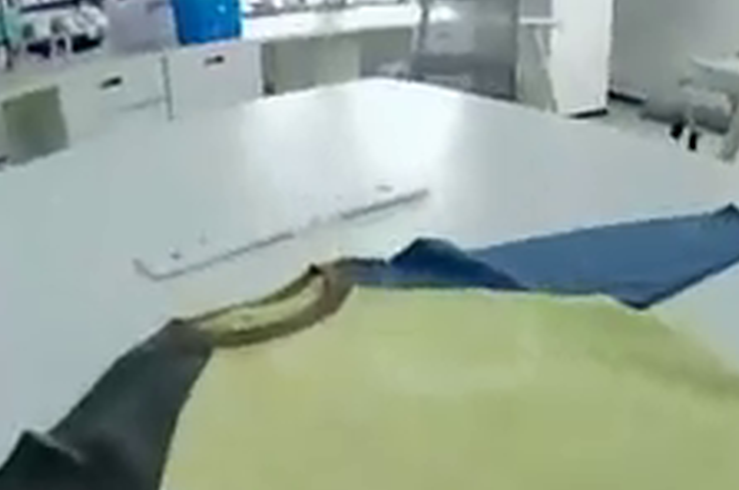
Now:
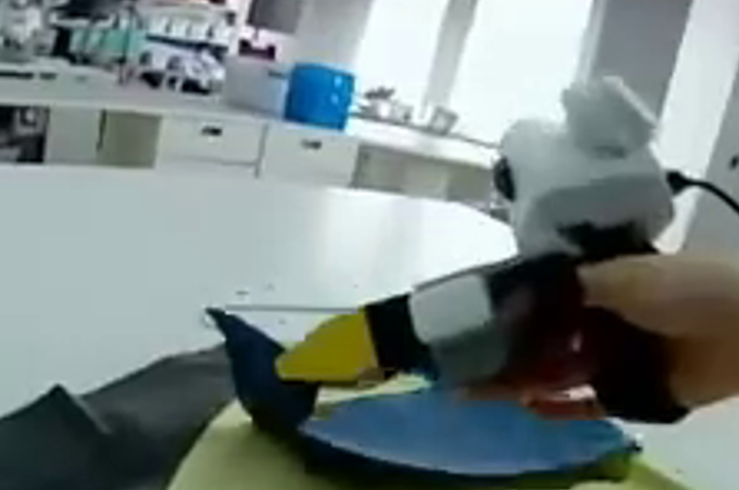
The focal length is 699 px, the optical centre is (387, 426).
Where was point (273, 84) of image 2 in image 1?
[158, 15]
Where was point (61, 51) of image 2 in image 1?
out of view
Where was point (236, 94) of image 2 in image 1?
[125, 37]
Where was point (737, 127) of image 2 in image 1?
out of view
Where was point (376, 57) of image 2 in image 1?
out of view
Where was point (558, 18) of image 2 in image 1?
out of view
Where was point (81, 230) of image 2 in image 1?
[6, 244]
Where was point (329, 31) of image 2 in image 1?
out of view
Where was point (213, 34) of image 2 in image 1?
out of view
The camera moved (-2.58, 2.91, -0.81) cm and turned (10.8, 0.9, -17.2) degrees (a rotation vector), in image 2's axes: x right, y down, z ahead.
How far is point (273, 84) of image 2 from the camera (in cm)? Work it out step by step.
Match in image 1: (158, 15)
Lens distortion: too large to triangulate
Depth ≈ 274.3 cm
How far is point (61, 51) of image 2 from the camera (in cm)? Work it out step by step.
Match in image 1: out of view, so can't triangulate
Depth ≈ 495.6 cm
